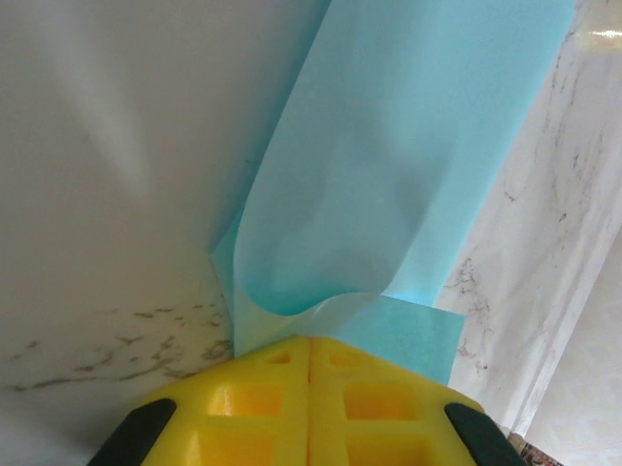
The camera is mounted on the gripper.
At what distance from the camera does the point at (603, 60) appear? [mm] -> 202
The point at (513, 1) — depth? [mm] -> 111
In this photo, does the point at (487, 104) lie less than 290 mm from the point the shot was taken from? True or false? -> true
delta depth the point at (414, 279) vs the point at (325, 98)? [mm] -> 53
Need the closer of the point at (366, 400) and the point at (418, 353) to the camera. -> point at (366, 400)
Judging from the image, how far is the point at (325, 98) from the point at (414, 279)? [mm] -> 71
